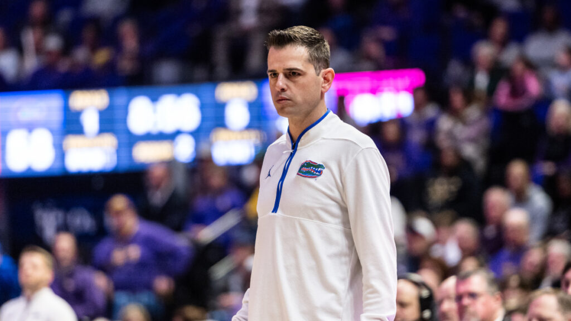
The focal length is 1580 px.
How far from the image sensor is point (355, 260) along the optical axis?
520 cm

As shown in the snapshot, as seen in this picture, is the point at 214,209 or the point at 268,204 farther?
the point at 214,209

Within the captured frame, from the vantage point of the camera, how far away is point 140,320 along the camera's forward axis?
1502 centimetres

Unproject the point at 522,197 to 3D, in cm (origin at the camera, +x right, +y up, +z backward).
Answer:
(248, -39, -1653)

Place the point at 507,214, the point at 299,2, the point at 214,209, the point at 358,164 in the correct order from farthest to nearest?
the point at 299,2 → the point at 214,209 → the point at 507,214 → the point at 358,164

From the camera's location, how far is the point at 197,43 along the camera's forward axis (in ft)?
81.5

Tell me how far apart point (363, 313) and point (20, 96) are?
18.1 metres

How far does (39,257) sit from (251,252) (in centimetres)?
431

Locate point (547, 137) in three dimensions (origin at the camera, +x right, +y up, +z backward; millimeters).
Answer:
(2916, 251, -17547)

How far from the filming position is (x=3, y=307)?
43.7 feet

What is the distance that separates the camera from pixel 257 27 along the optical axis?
939 inches

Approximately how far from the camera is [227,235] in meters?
19.7

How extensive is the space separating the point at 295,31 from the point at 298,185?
1.75 feet

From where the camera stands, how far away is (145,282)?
57.2 feet

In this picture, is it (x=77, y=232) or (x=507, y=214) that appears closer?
(x=507, y=214)

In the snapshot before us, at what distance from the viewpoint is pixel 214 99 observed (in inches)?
858

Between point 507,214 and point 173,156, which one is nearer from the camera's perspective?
point 507,214

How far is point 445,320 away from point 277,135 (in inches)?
379

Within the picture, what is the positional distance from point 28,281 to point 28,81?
435 inches

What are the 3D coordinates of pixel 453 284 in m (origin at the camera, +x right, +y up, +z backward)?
(1.11, -0.82, -10.45)

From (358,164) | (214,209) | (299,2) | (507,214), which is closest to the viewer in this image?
(358,164)

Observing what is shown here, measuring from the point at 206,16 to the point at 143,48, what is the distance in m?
1.23

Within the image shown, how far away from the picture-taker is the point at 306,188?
17.1ft
